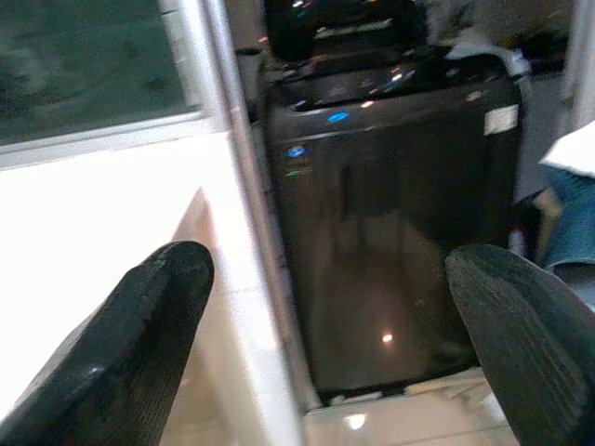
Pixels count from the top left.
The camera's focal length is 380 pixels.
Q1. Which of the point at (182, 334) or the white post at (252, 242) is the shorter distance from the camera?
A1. the point at (182, 334)

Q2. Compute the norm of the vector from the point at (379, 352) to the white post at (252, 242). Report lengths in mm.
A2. 536 mm

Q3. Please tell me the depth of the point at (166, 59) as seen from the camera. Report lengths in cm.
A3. 55.1 cm

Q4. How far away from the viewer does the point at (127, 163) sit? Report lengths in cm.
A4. 55.7 cm

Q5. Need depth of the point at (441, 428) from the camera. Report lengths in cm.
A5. 86.3 cm

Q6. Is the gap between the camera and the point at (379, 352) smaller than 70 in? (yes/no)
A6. yes

